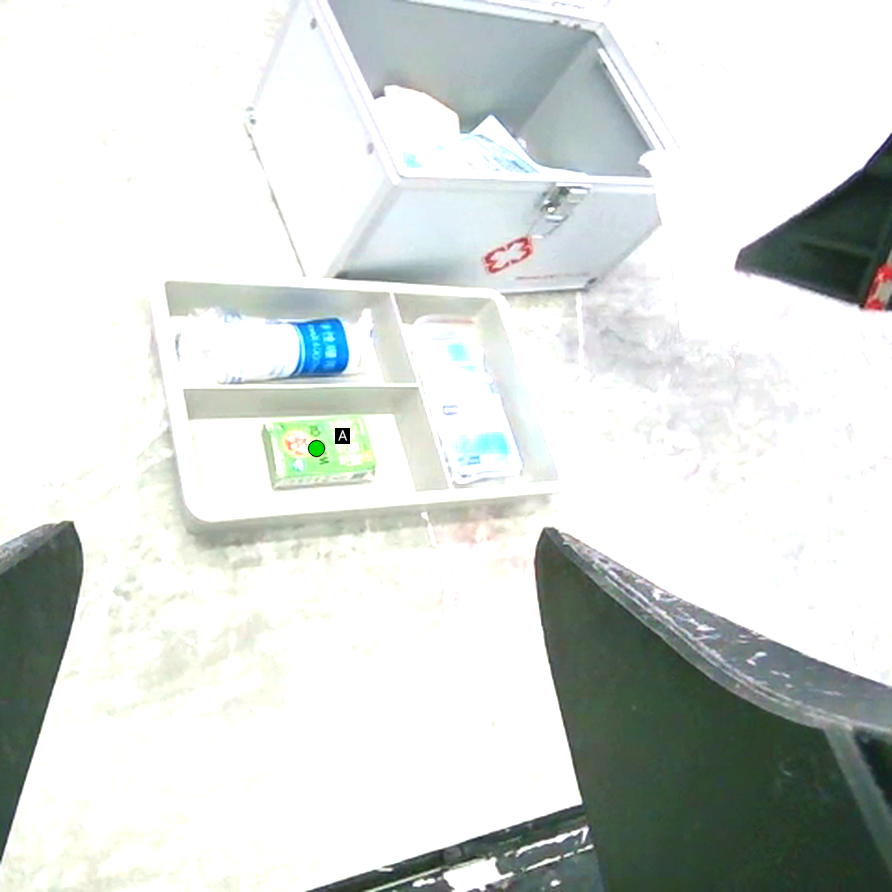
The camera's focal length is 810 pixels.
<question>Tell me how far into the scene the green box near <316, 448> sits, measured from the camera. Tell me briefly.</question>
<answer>About 43.1 cm.</answer>
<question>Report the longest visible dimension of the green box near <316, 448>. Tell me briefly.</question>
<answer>About 5.8 cm.</answer>
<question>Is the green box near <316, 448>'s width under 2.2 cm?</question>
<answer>No.</answer>
